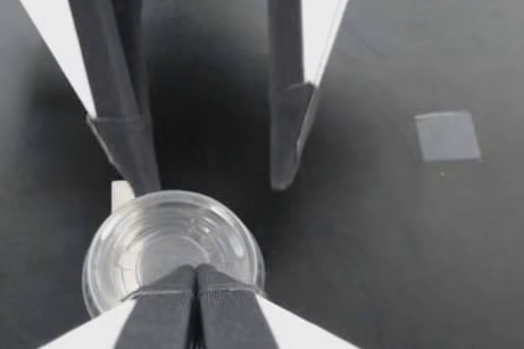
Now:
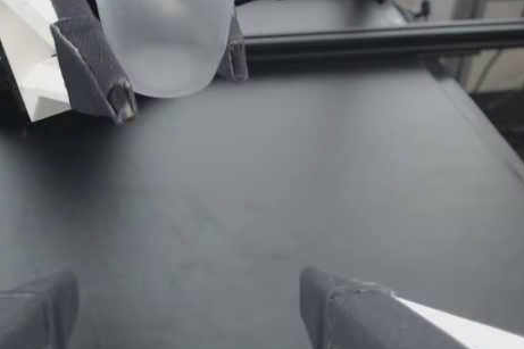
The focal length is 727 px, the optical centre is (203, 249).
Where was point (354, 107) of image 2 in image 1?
out of view
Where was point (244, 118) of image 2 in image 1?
out of view
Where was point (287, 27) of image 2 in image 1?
out of view
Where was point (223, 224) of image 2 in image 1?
out of view
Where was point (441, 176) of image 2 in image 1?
out of view
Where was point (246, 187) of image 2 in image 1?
out of view
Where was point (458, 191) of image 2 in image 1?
out of view
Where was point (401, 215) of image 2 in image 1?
out of view
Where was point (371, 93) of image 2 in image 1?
out of view
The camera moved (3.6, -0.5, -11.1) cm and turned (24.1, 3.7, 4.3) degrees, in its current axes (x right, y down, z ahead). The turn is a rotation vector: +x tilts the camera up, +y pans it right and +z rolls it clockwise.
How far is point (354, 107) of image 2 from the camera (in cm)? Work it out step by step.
Match in image 1: out of view, so can't triangulate
Estimated depth ≈ 54.6 cm
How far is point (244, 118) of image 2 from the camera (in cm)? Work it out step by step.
Match in image 1: out of view, so can't triangulate
Estimated depth ≈ 53.2 cm
